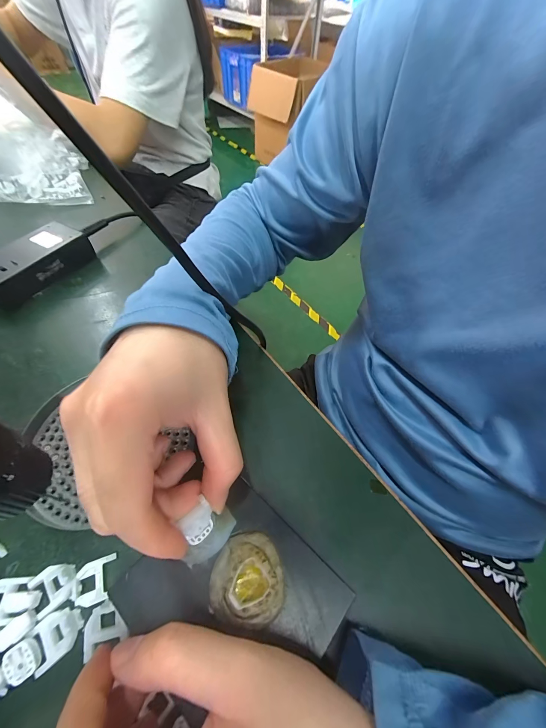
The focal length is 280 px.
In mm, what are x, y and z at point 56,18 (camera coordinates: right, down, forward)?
(-500, -797, 642)

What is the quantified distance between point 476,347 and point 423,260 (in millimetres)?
75

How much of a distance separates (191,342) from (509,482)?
0.874 ft

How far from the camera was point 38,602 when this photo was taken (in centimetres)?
16.0

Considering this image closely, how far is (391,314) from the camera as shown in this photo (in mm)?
255

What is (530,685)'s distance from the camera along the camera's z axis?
157mm

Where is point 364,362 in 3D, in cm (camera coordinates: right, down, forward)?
(10.1, -0.1, 30.9)

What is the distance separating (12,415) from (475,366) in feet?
1.185

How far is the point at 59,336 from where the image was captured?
27.2 cm

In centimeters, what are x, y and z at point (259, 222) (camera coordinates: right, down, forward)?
(-1.4, -14.7, 29.0)

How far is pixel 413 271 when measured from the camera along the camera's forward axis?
0.224m

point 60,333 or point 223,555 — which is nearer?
point 223,555

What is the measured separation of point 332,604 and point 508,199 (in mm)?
249

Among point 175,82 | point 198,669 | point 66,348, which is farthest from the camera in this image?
point 175,82

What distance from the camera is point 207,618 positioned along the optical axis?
0.147 meters

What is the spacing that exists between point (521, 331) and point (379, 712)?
205 millimetres

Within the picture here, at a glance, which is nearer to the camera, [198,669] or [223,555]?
[198,669]

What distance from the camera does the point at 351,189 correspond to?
0.776ft

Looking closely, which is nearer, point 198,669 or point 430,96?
point 198,669

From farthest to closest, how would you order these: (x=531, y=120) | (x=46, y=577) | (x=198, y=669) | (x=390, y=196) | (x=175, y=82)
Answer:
(x=175, y=82) > (x=390, y=196) > (x=46, y=577) > (x=531, y=120) > (x=198, y=669)

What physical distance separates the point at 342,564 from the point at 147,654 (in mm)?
112

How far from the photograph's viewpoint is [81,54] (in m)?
0.618

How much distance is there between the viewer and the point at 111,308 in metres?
0.297
